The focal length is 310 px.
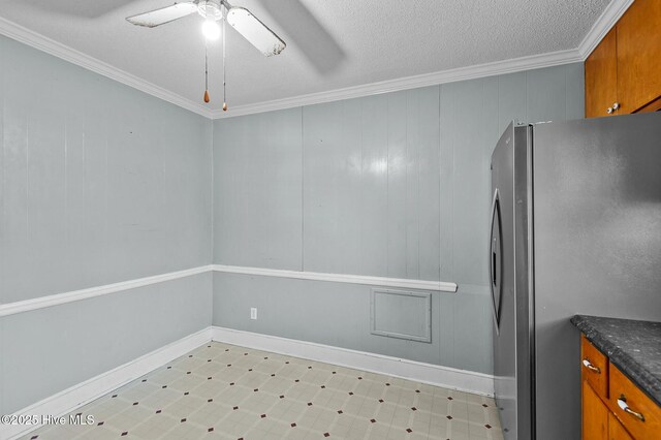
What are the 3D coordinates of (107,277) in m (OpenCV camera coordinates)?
(-1.79, 0.46, 2.51)

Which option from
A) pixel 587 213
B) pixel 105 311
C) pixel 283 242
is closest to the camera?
pixel 587 213

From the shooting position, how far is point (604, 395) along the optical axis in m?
1.20

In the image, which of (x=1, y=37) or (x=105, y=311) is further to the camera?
(x=105, y=311)

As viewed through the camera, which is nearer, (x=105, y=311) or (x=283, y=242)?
(x=105, y=311)

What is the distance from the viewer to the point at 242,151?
3.38m

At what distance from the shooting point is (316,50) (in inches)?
86.0

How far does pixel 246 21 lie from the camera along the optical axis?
56.8 inches

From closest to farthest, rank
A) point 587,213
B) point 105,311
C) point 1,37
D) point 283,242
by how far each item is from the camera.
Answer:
point 587,213 < point 1,37 < point 105,311 < point 283,242

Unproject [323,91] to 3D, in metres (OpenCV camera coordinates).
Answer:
(-0.06, -1.20, 2.92)

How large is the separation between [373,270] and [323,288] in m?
0.55

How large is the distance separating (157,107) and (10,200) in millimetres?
1381

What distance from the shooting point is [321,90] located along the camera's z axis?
2893mm

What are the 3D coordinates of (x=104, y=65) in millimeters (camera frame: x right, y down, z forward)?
(-1759, -1203, 2428)

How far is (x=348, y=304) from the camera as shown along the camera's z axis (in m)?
2.93

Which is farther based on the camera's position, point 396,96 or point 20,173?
point 396,96

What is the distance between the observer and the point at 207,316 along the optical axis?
3459mm

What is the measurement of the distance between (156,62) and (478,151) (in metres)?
2.60

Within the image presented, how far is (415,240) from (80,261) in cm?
262

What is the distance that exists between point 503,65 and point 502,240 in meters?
1.50

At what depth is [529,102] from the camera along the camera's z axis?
2.34 metres

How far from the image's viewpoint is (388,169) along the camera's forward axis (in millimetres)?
2754

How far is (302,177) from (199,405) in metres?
2.09
